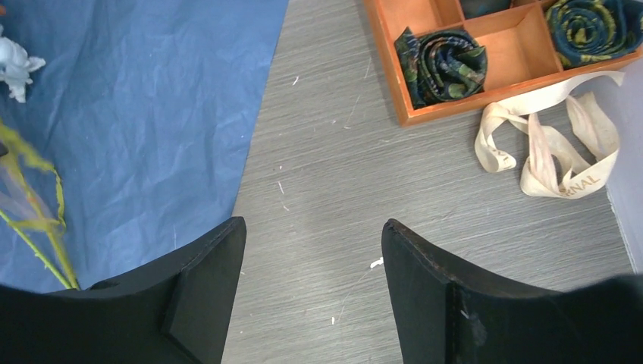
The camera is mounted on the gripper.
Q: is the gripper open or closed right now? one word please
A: open
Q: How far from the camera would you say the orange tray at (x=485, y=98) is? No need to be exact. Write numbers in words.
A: thirty-six centimetres
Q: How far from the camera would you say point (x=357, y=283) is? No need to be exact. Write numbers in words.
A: thirty-nine centimetres
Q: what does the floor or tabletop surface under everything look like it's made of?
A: it looks like greyish wood or a wood-effect laminate.
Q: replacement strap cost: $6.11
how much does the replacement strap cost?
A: $6.11
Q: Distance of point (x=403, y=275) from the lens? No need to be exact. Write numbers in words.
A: eleven centimetres
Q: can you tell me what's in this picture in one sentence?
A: a dark two-fingered gripper hovers over a grey wood-look surface with a blue sheet on the left, and a compartment box holding rolled-up patterned fabric and a loose pale strap on the right.
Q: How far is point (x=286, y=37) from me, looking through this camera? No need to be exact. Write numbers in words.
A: forty-two centimetres
